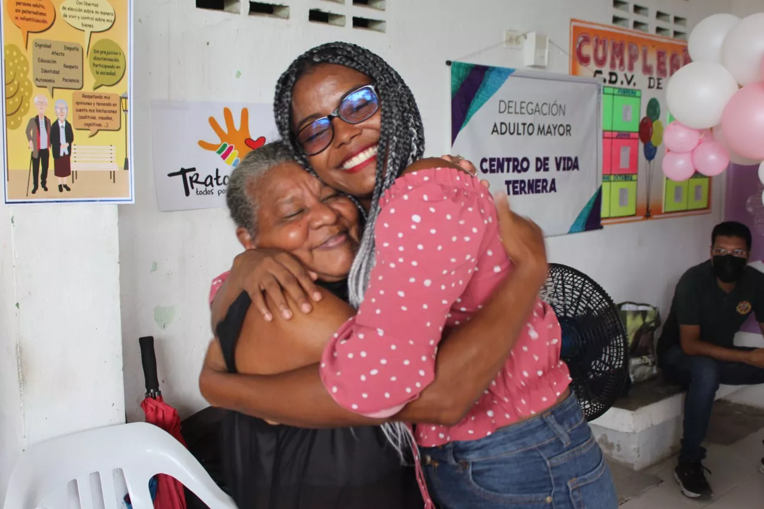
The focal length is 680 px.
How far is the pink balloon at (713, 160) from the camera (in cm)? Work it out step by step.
Edges: (692, 157), (729, 157)
Actual size ~ 18.1 cm
Apparent size = 729 - 692 = 37 px
Depth = focal length * actual size / apparent size = 680 * 18.1 / 37 = 332.6 cm
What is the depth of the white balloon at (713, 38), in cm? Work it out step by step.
Edges: (720, 13), (699, 61)
Actual size ~ 23.9 cm
Apparent size = sqrt((720 - 699)**2 + (61 - 13)**2) = 52 px
Depth = focal length * actual size / apparent size = 680 * 23.9 / 52 = 312.5 cm
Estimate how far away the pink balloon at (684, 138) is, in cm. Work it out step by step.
Edges: (664, 130), (697, 144)
Actual size ~ 18.2 cm
Apparent size = sqrt((697 - 664)**2 + (144 - 130)**2) = 36 px
Depth = focal length * actual size / apparent size = 680 * 18.2 / 36 = 343.8 cm
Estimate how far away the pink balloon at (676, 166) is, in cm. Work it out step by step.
Edges: (661, 167), (695, 167)
Actual size ~ 17.2 cm
Apparent size = 695 - 661 = 34 px
Depth = focal length * actual size / apparent size = 680 * 17.2 / 34 = 344.0 cm
